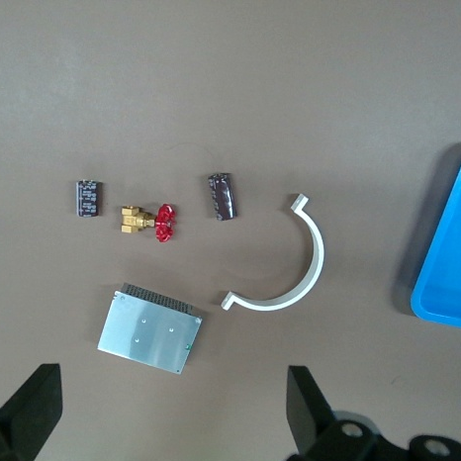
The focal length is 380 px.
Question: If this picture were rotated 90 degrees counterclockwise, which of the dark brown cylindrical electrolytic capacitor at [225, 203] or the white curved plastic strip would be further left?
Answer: the dark brown cylindrical electrolytic capacitor

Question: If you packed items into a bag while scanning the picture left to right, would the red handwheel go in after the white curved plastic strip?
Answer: no

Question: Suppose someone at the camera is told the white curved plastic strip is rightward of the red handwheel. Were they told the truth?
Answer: yes

